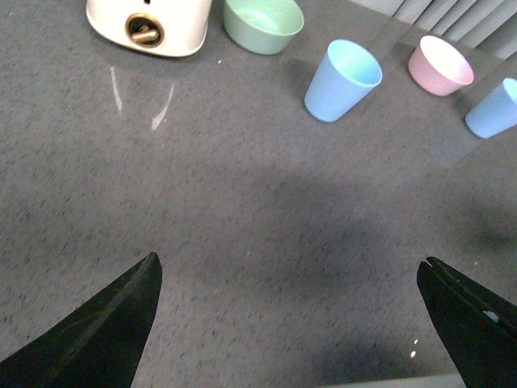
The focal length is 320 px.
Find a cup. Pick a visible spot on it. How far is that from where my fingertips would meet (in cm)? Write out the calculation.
Where the fingertips would meet: at (286, 266), depth ≈ 10.2 cm
Cup: at (493, 108), depth ≈ 52.3 cm
Ahead = object depth − fingertip depth = 52.3 − 10.2 = 42.1 cm
Right of the fingertips ≈ 37.6 cm
Down from the fingertips ≈ -16.9 cm
Distance = √(ahead² + right² + down²) = √(42.1² + 37.6² + (-16.9)²) = 58.9 cm
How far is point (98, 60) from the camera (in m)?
0.353
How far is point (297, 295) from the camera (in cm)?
30.4
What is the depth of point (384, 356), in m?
0.303
